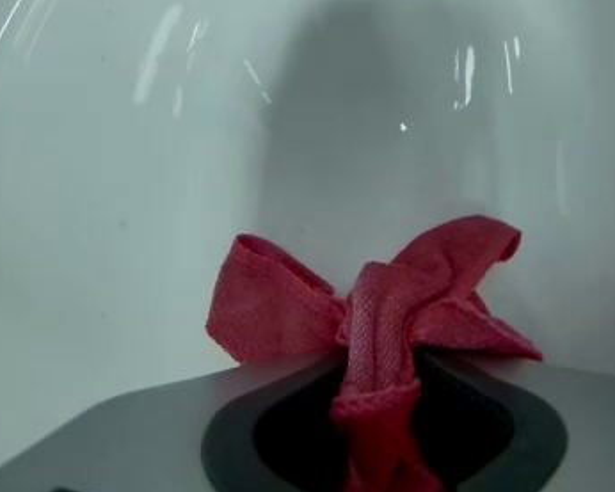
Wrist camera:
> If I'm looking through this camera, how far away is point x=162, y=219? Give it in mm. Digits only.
149
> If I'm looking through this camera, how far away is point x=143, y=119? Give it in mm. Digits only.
152
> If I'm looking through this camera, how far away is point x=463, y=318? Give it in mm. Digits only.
85
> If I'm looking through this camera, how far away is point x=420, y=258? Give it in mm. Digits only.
102
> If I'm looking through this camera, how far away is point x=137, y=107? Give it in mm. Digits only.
154
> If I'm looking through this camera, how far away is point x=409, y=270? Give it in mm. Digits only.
99
